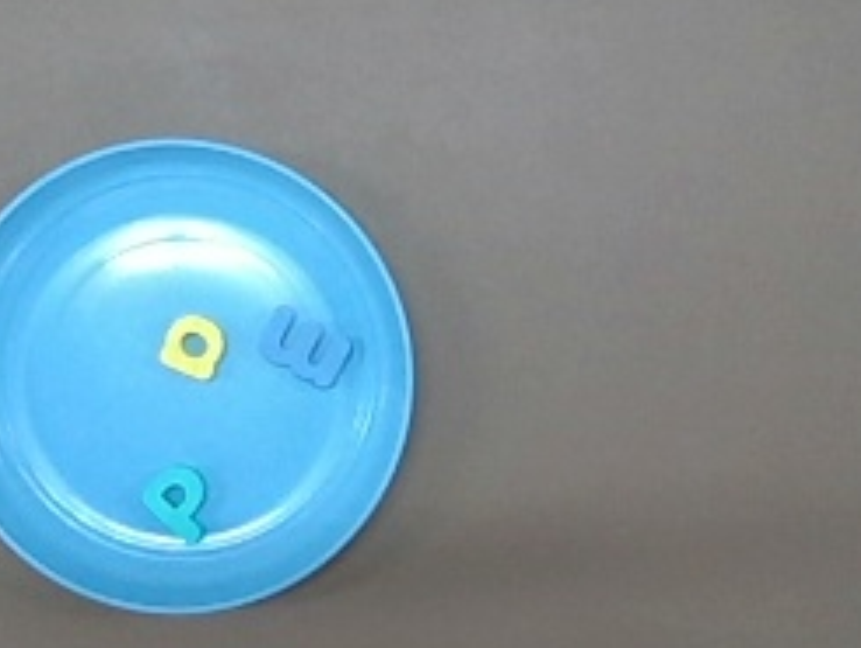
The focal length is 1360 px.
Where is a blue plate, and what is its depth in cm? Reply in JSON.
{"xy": [180, 355], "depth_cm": 57.7}
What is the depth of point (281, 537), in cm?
57.7
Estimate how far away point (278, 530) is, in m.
0.578
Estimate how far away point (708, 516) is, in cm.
59.3
